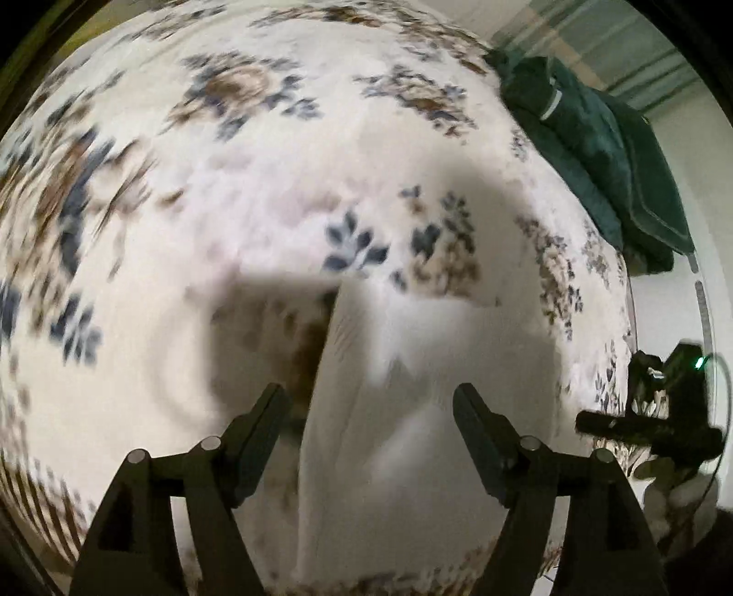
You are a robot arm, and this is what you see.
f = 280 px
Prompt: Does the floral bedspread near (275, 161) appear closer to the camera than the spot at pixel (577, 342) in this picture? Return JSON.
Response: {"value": true}

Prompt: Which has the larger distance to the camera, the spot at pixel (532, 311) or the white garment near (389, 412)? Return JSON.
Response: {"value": "spot at pixel (532, 311)"}

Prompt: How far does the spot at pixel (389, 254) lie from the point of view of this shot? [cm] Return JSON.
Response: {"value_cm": 25.0}

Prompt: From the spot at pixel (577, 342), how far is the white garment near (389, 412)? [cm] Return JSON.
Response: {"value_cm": 38.9}

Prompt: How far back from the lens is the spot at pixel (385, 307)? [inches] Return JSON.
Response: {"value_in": 8.8}

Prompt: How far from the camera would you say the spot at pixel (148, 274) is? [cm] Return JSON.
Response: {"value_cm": 15.5}

